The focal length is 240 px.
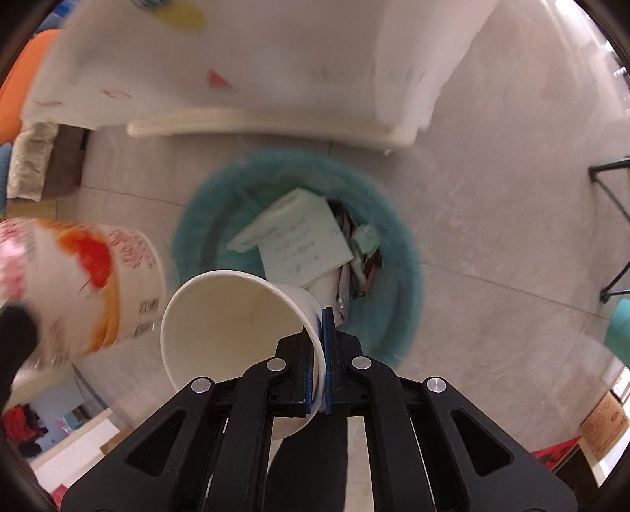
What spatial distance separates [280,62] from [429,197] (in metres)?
0.357

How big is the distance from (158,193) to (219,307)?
1.984 ft

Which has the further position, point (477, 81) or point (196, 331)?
point (477, 81)

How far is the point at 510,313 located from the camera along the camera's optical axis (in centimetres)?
39.3

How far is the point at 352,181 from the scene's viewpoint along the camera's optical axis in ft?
0.575

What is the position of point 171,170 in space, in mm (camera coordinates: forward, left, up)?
(519, 385, 228)

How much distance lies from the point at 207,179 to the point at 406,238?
17.6 centimetres

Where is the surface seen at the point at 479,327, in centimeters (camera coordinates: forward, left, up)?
(41.5, -34.2, -14.7)

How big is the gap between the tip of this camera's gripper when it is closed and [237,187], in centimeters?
15.6

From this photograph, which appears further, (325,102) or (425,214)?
(425,214)

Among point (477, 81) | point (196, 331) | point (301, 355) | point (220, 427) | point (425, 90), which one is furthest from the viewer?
point (477, 81)

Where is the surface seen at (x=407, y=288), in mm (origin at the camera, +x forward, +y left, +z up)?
(178, -69, -24)

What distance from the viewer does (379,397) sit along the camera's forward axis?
0.199 ft

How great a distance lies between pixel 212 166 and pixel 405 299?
1.640 ft

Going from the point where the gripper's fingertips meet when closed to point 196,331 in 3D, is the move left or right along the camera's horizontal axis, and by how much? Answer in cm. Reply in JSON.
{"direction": "left", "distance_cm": 6.2}

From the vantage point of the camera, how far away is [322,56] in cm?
12.2

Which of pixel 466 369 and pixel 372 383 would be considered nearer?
pixel 372 383

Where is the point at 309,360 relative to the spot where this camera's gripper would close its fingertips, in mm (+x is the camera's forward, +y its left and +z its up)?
(-47, 4, -1)

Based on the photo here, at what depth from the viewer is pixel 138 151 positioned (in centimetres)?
54.2

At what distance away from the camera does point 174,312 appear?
0.091 metres

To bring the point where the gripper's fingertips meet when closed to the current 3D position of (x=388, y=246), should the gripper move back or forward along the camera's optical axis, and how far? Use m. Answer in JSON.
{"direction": "forward", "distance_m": 0.072}

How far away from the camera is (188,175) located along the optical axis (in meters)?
0.507

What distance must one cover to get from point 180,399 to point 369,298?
26.9 centimetres

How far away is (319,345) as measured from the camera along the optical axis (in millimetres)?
85

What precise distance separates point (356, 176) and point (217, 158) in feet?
1.431

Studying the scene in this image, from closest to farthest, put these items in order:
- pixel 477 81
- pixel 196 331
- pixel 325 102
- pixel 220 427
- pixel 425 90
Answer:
pixel 220 427
pixel 196 331
pixel 425 90
pixel 325 102
pixel 477 81

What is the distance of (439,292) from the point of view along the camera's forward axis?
42.6cm
